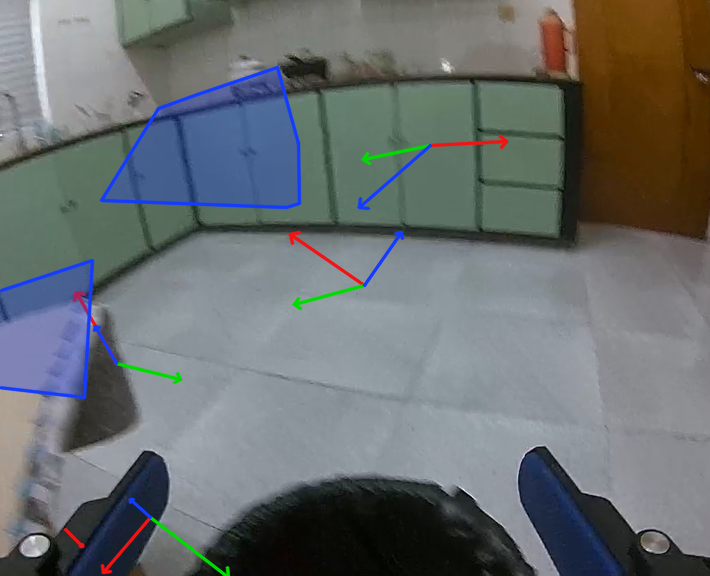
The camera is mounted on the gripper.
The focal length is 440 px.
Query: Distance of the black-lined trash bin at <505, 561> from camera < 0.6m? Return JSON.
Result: {"value": true}
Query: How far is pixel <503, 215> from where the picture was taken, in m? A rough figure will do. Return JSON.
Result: {"value_m": 1.9}
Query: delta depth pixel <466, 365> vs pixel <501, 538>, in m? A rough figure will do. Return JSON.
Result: {"value_m": 0.8}
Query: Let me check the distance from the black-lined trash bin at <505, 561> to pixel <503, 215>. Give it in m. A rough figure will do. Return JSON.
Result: {"value_m": 1.8}
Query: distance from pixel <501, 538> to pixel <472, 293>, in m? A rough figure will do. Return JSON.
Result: {"value_m": 1.2}
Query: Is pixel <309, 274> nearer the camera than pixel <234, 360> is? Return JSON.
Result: {"value": false}
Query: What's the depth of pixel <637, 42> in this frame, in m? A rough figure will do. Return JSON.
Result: {"value_m": 1.7}
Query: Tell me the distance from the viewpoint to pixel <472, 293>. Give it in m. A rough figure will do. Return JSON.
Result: {"value_m": 1.5}
